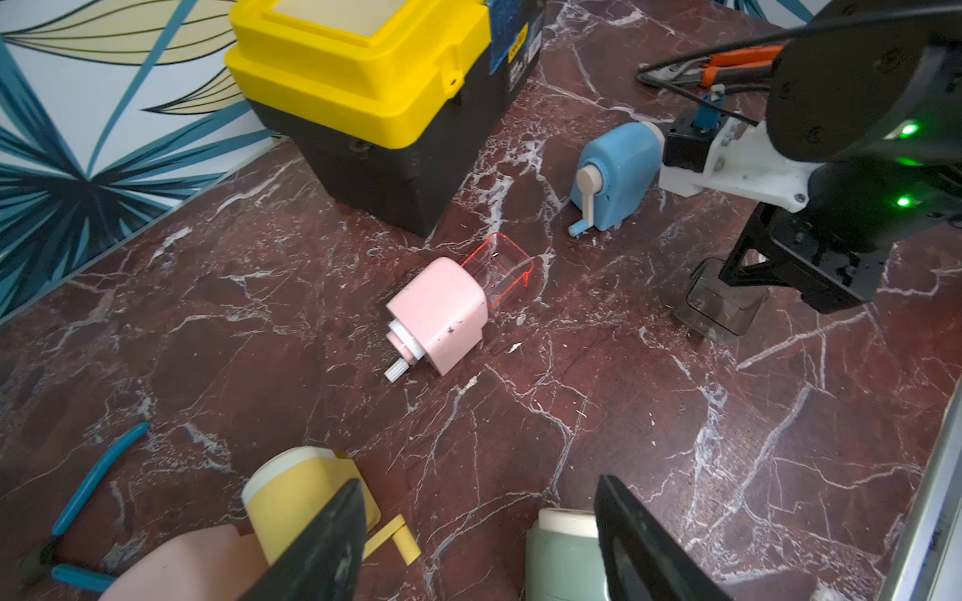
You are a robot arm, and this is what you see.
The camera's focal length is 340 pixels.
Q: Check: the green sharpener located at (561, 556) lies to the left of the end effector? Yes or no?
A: No.
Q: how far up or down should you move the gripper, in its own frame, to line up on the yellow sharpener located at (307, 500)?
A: 10.5 cm down.
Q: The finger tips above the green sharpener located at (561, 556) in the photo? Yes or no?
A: Yes.
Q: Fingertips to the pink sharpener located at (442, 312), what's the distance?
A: Roughly 16.4 cm.
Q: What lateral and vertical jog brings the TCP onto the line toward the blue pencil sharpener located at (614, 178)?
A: 12.2 cm right; 4.1 cm up.
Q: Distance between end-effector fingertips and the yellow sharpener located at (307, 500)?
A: Roughly 16.2 cm.
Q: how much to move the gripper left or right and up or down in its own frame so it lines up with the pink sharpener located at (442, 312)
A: 2.8 cm left; 3.5 cm down.
